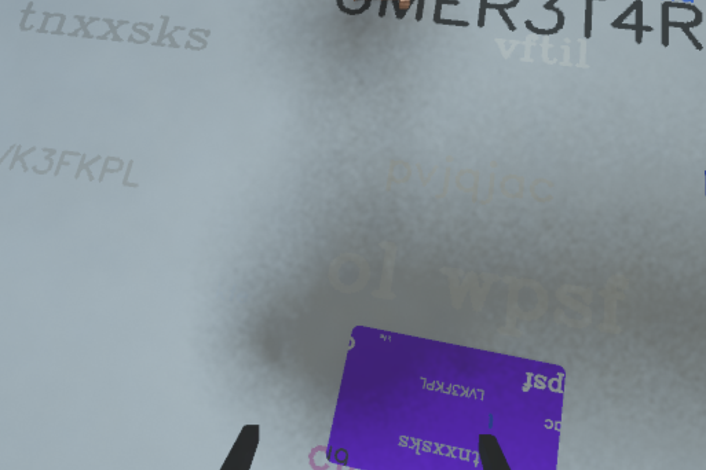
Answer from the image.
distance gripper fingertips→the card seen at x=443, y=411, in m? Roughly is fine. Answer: 0.05 m
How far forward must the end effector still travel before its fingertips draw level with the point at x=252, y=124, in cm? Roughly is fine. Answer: 10 cm
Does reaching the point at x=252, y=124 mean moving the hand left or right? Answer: Left
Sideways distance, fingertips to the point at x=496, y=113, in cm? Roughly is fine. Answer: 6 cm to the right
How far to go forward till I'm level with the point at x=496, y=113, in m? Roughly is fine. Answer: 0.10 m
